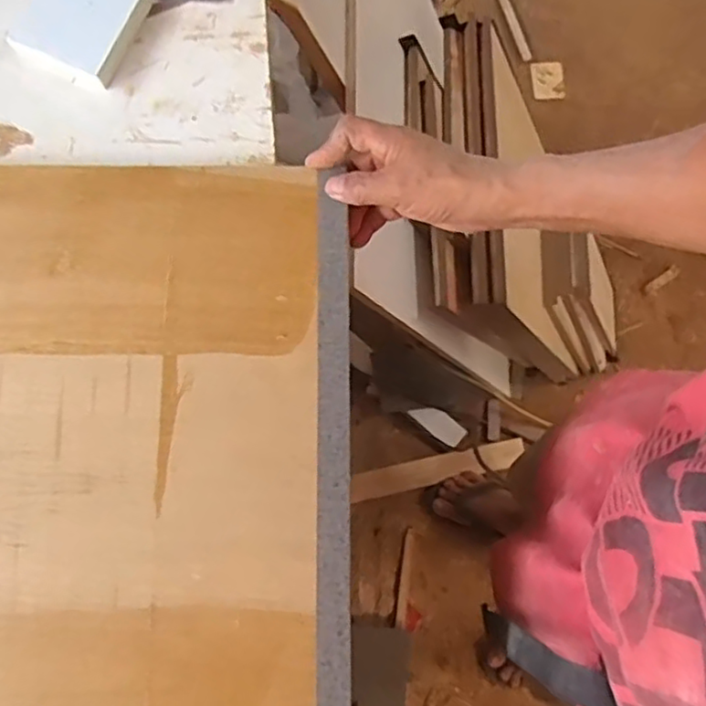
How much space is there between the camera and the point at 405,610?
3.808 ft

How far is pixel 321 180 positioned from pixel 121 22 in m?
0.200

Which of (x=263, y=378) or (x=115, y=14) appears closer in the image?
(x=263, y=378)

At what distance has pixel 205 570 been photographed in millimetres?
424

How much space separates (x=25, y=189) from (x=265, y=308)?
0.639 ft

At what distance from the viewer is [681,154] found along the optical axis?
0.367m

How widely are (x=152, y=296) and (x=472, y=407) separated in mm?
893

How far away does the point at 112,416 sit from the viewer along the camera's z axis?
1.455 feet

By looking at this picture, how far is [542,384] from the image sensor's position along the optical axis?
1248 mm

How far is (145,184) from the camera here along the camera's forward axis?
474mm

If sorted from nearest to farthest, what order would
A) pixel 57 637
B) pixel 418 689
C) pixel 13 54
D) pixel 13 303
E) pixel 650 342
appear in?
pixel 57 637, pixel 13 303, pixel 13 54, pixel 418 689, pixel 650 342

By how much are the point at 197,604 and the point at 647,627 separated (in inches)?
10.70

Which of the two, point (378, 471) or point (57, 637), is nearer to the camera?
point (57, 637)

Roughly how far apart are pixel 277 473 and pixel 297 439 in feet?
0.087

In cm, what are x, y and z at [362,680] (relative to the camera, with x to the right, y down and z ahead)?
(1.6, 57.3, 110.5)

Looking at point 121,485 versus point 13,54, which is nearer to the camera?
point 121,485

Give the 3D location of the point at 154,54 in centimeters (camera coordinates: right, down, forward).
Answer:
(-15.5, -23.4, 51.4)

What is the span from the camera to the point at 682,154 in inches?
14.43

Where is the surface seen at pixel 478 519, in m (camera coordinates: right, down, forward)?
(0.229, 0.306, 1.171)

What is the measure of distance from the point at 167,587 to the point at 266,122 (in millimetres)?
347

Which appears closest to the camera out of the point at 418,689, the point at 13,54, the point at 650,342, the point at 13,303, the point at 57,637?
the point at 57,637

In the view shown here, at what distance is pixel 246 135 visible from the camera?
50.2cm

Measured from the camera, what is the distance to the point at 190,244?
1.552ft
